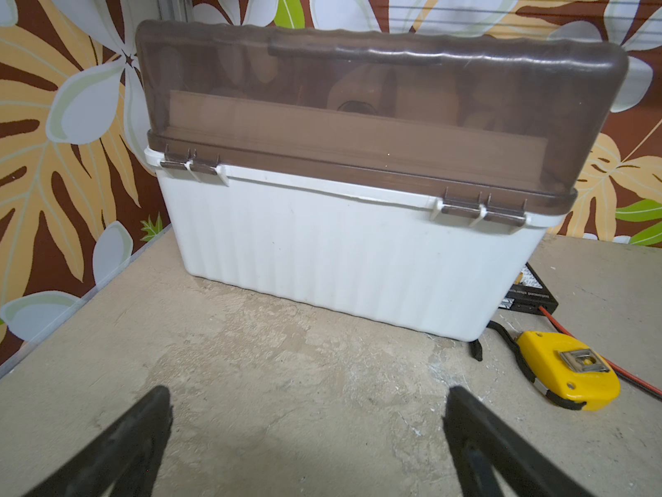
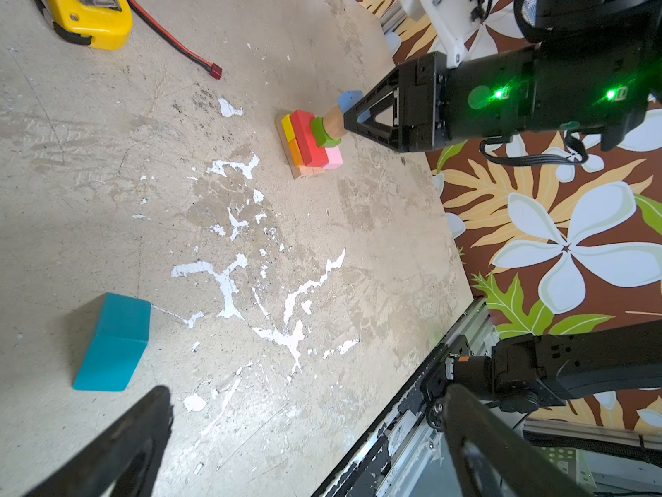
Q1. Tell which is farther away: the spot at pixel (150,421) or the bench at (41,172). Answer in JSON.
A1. {"value": "bench at (41,172)"}

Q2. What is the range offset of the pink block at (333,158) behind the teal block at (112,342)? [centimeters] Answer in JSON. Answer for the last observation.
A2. {"value_cm": 18.6}

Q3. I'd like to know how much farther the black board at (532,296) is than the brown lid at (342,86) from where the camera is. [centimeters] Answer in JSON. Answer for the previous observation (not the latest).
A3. {"value_cm": 13.2}

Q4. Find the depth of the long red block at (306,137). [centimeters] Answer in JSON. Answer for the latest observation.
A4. {"value_cm": 31.7}

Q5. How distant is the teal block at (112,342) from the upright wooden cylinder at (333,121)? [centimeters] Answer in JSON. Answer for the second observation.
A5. {"value_cm": 27.5}

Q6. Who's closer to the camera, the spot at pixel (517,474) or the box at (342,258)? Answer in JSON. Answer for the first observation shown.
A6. {"value": "spot at pixel (517,474)"}

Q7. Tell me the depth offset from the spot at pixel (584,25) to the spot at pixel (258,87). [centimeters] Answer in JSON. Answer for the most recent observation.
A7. {"value_cm": 17.4}

